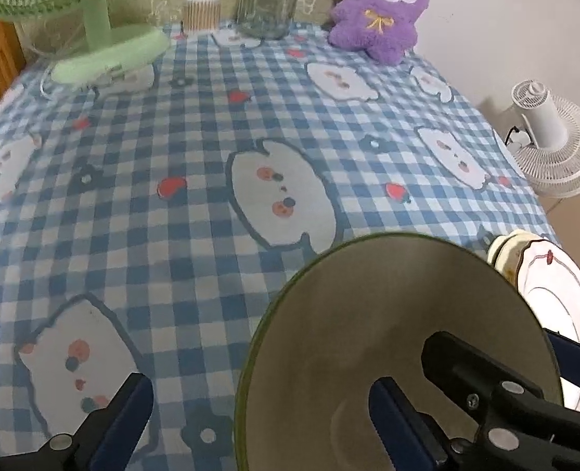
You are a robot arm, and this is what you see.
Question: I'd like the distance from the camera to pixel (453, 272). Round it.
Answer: 11 centimetres

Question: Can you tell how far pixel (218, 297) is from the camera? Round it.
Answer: 19 centimetres

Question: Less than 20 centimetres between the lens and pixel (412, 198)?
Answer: nope

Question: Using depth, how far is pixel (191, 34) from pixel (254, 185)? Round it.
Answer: 33 centimetres

